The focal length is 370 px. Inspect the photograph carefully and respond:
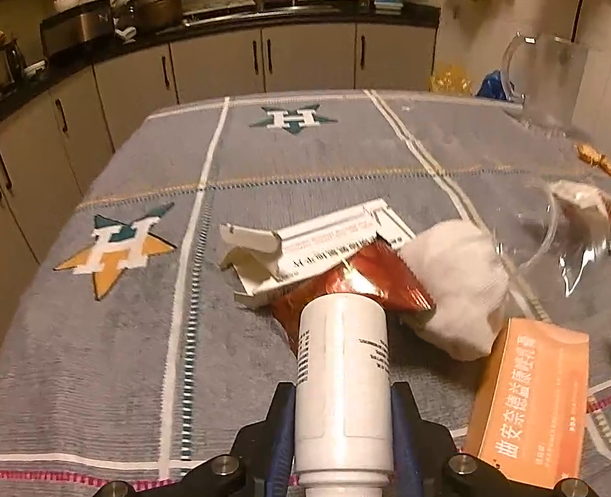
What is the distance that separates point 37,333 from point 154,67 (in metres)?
1.448

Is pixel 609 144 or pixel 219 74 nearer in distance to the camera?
pixel 609 144

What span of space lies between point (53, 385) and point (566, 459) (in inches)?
9.96

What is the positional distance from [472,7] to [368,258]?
126.9cm

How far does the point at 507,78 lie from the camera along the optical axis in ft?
1.509

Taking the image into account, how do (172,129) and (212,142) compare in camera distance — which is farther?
(172,129)

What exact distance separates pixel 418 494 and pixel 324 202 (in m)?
0.241

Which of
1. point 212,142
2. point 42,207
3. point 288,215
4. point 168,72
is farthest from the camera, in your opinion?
point 168,72

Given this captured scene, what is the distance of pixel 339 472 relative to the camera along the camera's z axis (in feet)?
0.279

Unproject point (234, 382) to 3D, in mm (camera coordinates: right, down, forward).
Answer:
(-35, 63, 169)

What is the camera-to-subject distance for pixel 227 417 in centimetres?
15.4

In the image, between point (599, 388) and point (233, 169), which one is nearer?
point (599, 388)

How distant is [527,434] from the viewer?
4.47 inches

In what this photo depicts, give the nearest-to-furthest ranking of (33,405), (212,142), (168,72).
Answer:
(33,405)
(212,142)
(168,72)

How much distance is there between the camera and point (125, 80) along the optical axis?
52.04 inches

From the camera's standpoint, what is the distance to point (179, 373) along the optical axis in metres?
0.173

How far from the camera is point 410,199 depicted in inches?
11.46

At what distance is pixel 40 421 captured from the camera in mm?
144

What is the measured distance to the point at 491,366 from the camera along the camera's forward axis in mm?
152

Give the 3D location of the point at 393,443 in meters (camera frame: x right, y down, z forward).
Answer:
(0.024, 0.055, 0.093)

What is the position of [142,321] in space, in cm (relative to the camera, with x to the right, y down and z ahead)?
(-9.6, 3.9, 20.0)

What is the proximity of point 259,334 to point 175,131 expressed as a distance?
0.344 m

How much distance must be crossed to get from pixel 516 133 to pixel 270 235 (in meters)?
0.410
